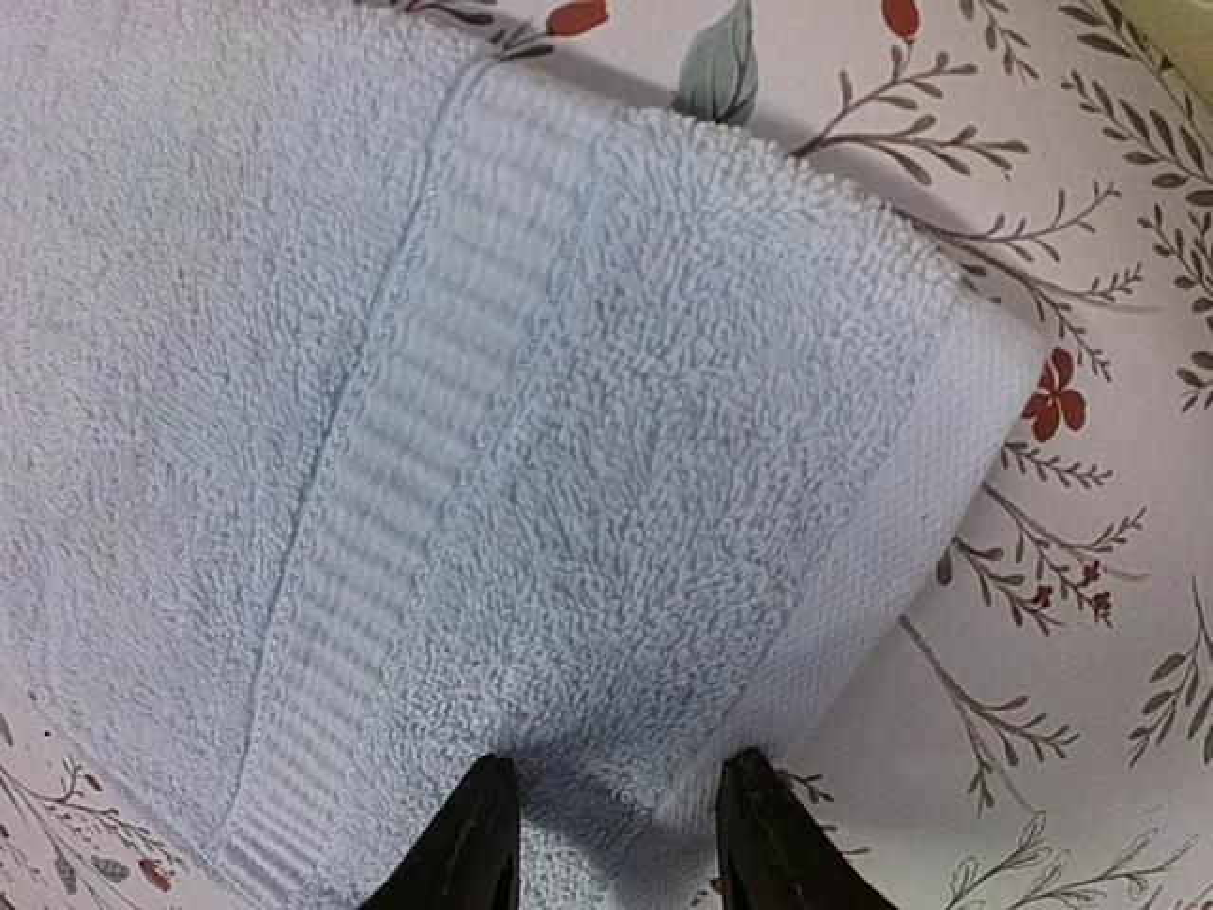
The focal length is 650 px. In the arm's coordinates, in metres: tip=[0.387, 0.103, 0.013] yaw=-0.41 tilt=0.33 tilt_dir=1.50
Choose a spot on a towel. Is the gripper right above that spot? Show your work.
Towel: at (465, 408)
Going straight down, the gripper lands at: (618, 781)
Offset right in the image: about -0.020 m
Offset up in the image: about 0.059 m
Image right, in the arm's axes = (cos(yaw), sin(yaw)) = (cos(-0.41), sin(-0.41)) = (0.917, -0.399)
Image up, in the arm's axes = (-sin(yaw), cos(yaw)) = (0.399, 0.917)
Move = offset right * image right + offset up * image up = -0.020 * (0.917, -0.399) + 0.059 * (0.399, 0.917) = (0.005, 0.062) m
Goal = tip + move = (0.387, 0.103) + (0.005, 0.062) = (0.392, 0.165) m
Length of the move = sqrt(0.005^2 + 0.062^2) = 0.062 m
Lined up (within 0.02 m)? 0.062 >= 0.02, so no
